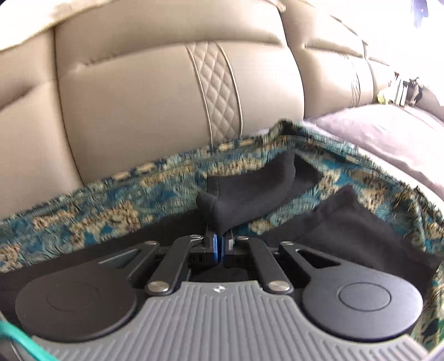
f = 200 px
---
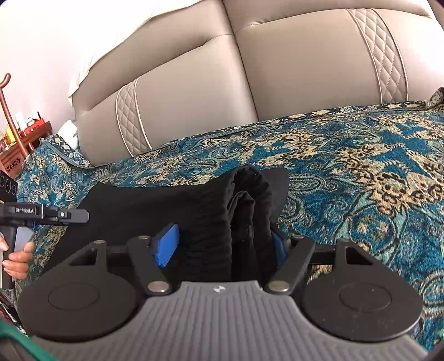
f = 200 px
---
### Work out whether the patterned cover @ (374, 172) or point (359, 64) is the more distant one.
point (359, 64)

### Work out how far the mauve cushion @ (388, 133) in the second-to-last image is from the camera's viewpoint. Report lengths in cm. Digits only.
48.9

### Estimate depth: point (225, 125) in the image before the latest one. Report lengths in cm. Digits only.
45.4

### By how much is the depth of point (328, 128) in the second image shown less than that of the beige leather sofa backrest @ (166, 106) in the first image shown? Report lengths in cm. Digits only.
10.8

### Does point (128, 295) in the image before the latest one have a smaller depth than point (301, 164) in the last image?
yes

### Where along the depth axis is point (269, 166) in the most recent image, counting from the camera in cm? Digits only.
24.5

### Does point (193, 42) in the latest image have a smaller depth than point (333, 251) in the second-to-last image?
no

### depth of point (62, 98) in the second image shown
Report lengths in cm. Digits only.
95.3

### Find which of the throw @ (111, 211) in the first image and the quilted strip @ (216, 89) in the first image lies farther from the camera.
quilted strip

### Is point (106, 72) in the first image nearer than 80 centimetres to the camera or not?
yes

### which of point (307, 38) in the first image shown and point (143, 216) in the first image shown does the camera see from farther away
point (307, 38) in the first image shown

